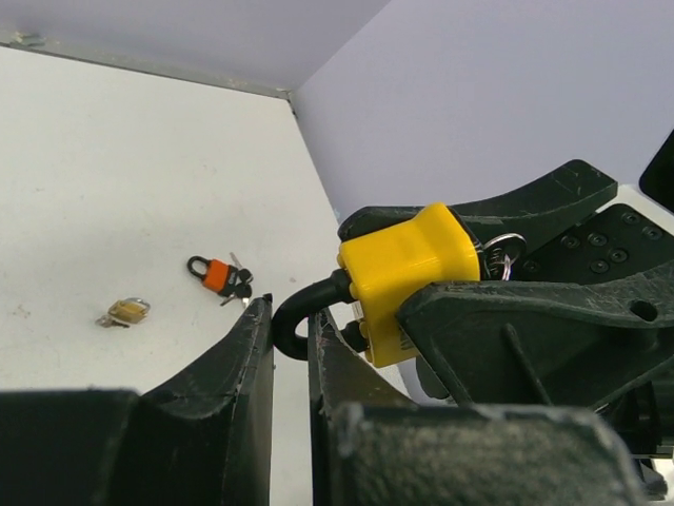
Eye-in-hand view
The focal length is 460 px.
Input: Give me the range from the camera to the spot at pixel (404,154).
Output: Approx. 87.5 centimeters
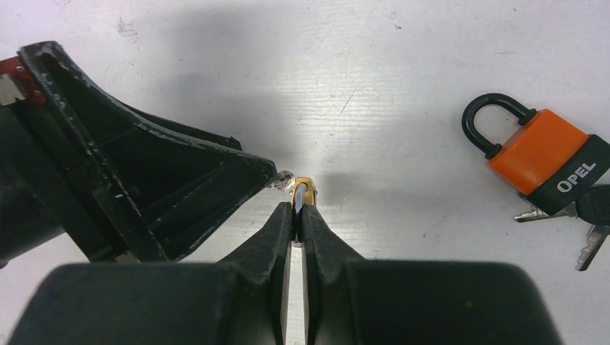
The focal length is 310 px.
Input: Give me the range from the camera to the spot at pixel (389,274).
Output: Approx. 3.3 centimeters
